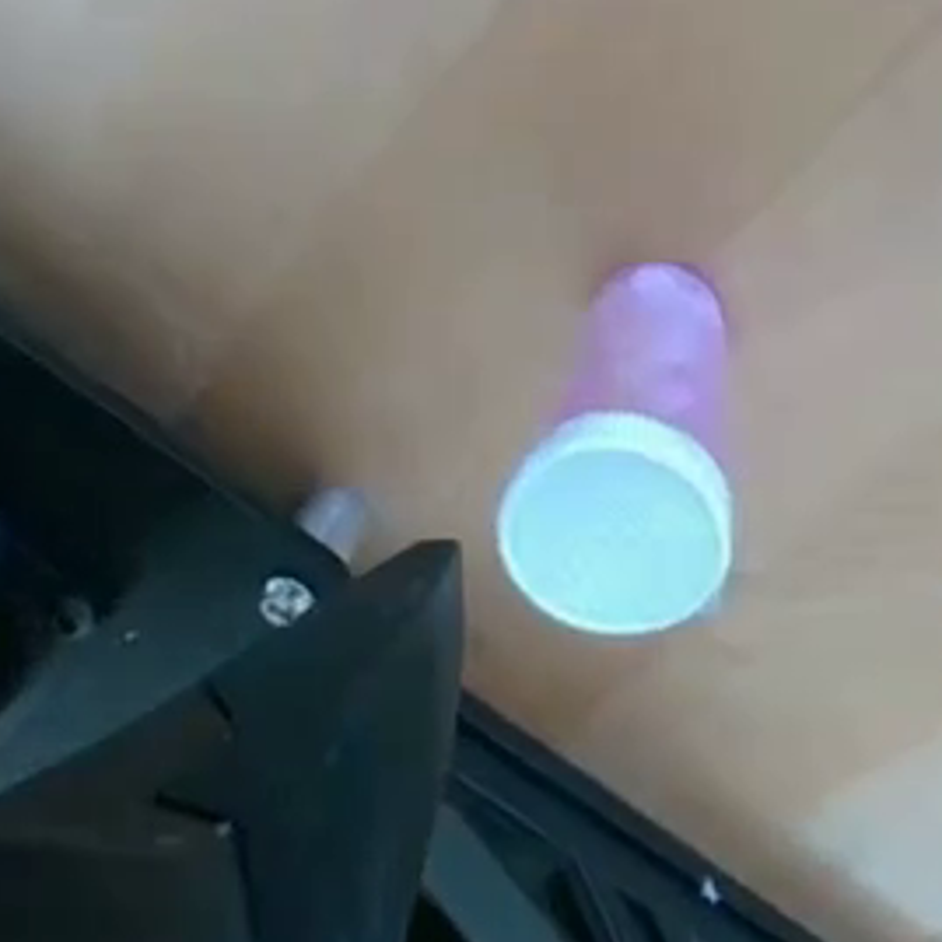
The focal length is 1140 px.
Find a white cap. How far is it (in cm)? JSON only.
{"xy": [614, 527], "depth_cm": 13.3}
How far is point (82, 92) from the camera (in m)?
0.177
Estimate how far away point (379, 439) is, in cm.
20.0
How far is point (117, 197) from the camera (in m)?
0.184
